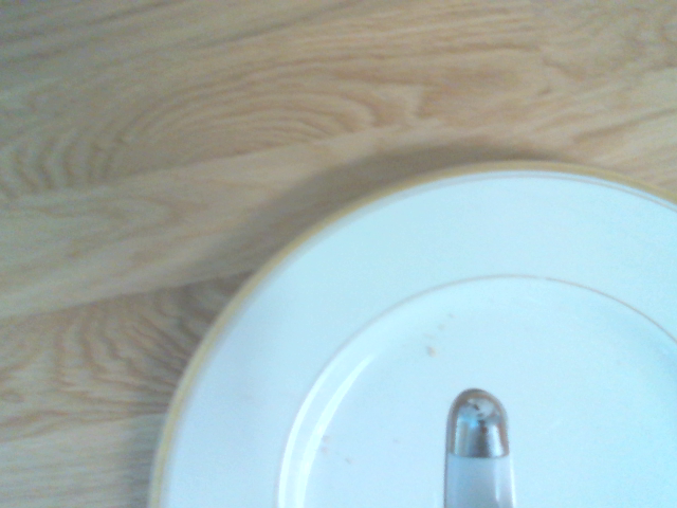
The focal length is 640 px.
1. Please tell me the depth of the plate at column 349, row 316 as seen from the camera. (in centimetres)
Around 23.8 centimetres.
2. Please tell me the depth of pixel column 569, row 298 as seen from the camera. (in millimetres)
About 238 millimetres from the camera.
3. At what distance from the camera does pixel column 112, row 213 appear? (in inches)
Around 10.5 inches.
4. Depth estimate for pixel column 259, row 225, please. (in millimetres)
263 millimetres.
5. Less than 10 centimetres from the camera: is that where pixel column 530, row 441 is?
no
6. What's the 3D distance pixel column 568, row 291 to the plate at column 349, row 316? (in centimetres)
roughly 8.1 centimetres
